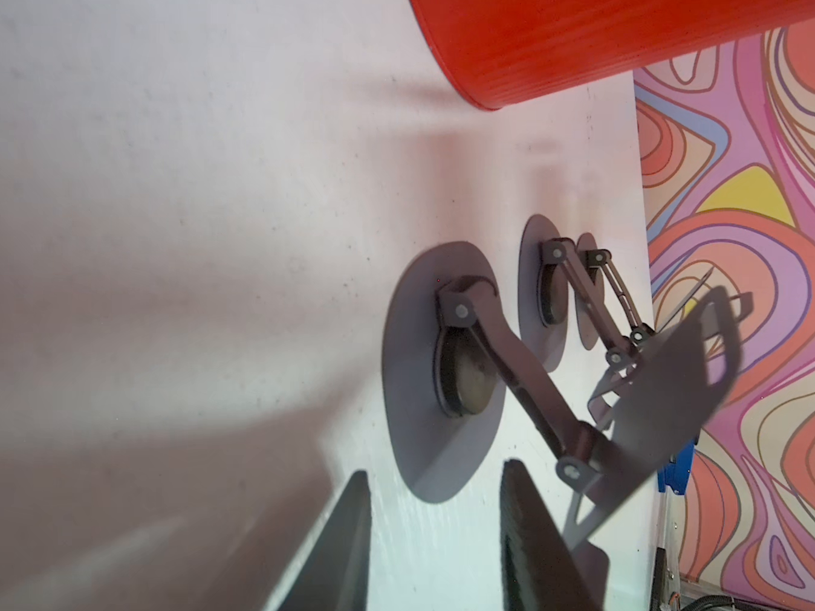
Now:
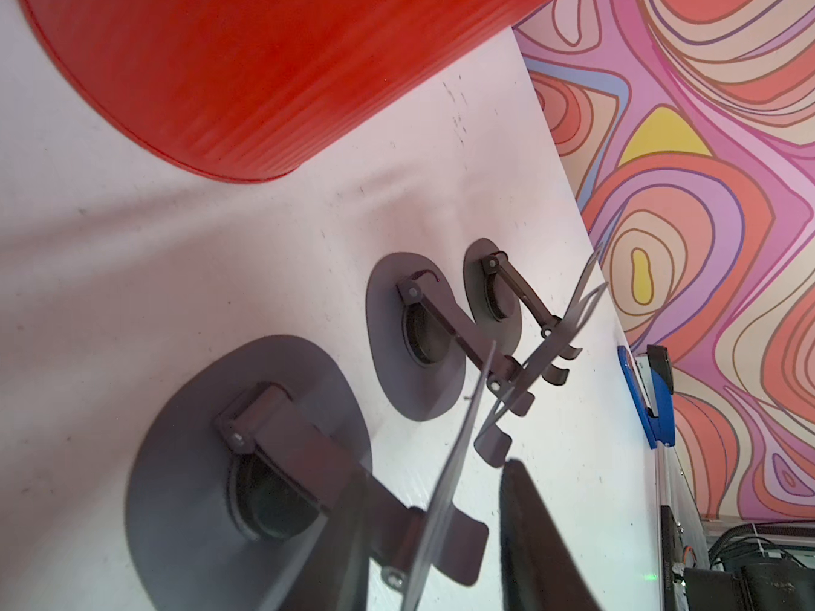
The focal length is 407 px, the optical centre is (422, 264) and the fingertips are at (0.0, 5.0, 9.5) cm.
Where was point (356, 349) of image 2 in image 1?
[510, 285]
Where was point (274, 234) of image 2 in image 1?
[481, 158]
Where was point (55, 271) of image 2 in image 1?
[376, 120]
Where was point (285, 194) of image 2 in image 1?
[490, 127]
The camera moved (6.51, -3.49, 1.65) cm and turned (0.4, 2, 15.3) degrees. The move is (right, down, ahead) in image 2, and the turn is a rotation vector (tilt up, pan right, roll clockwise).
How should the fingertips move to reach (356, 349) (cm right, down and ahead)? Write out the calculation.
Match in image 1: (510, 285)
Lens distortion: small
With the camera's turn undone = (510, 285) rotated by (-0.4, -2, -15.3) degrees = (498, 266)
Disparity in x = 498 − 356 = 142 px
Pixels from centre = 498 − 422 = 76 px
Depth = (focal length × move right − pixels from centre × move ahead) / disparity = (407 × 6.51 − 76 × 1.65) / 142 = (2649.57 − 125.4) / 142 = 2524.17 / 142 = 17.8 cm
Right of the camera ≈ -2.9 cm
Down from the camera ≈ 3.5 cm
Offset = (right, down, depth) − fingertips = (-2.9, 3.5, 17.8) − (0.0, 5.0, 9.5) = (-2.9, -1.5, 8.3) cm
Is that point where the fingertips would close? no
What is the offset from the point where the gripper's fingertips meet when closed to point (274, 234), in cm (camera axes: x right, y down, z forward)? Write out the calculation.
Match in image 1: (481, 158)
Lens distortion: small
With the camera's turn undone = (481, 158) rotated by (-0.4, -2, -15.3) degrees = (437, 151)
Disparity in x = 437 − 274 = 163 px
Pixels from centre = 437 − 422 = 15 px
Depth = (focal length × move right − pixels from centre × move ahead) / disparity = (407 × 6.51 − 15 × 1.65) / 163 = (2649.57 − 24.75) / 163 = 2624.82 / 163 = 16.1 cm
Right of the camera = (x − centre x) × depth / focal length = (274 − 422) × 16.1 / 407 = -5.9 cm
Down from the camera = (y − centre y) × depth / focal length = (234 − 264) × 16.1 / 407 = -1.2 cm
Offset = (right, down, depth) − fingertips = (-5.9, -1.2, 16.1) − (0.0, 5.0, 9.5) = (-5.9, -6.2, 6.6) cm
Is that point where the fingertips would close? no
